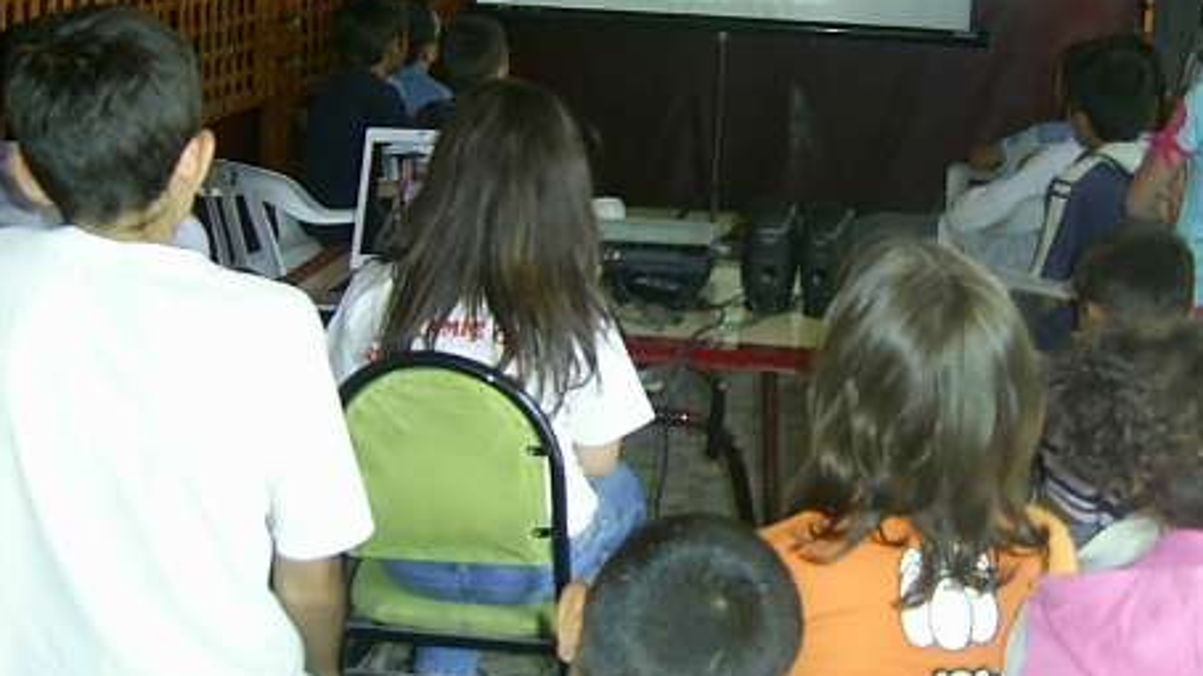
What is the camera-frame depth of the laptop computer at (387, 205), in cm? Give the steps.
Edges: (378, 128), (358, 270)
Actual size across the line of sight ≈ 26.8 cm
Apparent size = √((378 - 358)² + (270 - 128)²) = 143 px
Focal length ≈ 1620 px
Depth = focal length · actual size / apparent size = 1620 · 26.8 / 143 = 303.6 cm
